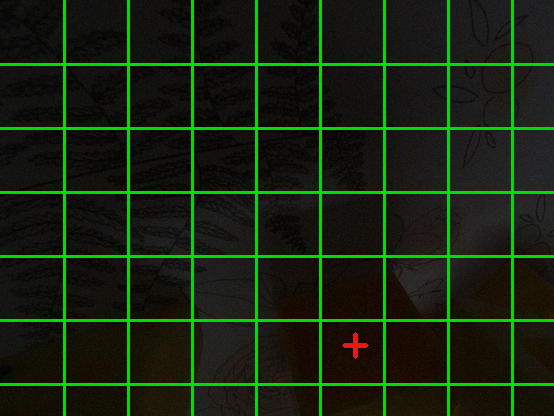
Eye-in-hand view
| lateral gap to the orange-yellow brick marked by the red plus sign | 0.008m right |
